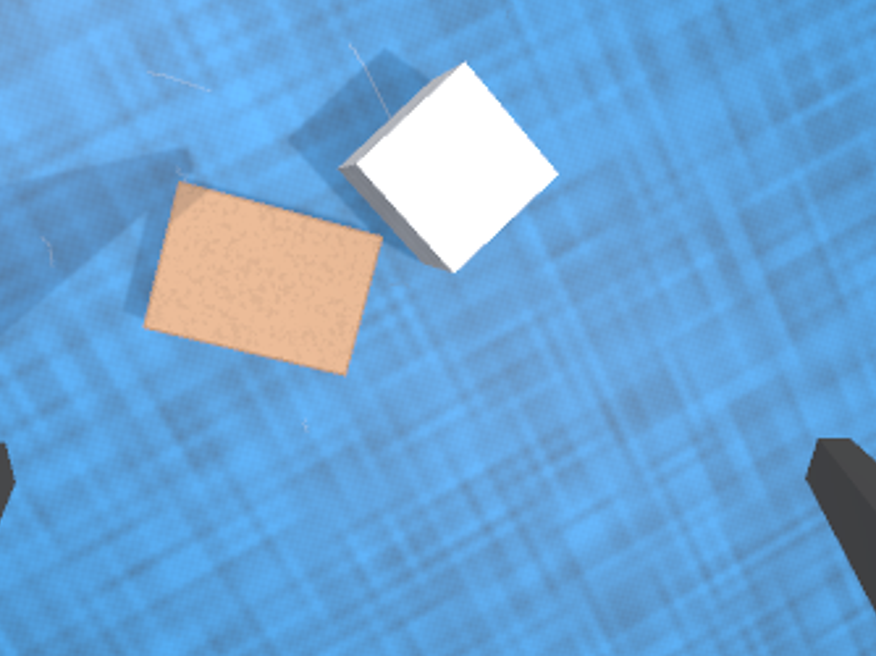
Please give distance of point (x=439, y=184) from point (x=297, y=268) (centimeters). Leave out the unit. 4.4
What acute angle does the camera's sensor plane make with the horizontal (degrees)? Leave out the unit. 15
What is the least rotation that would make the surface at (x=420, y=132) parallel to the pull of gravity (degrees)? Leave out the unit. 89
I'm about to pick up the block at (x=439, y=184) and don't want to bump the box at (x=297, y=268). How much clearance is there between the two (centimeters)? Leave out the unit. 0.5
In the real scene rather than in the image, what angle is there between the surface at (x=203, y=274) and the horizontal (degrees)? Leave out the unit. 0
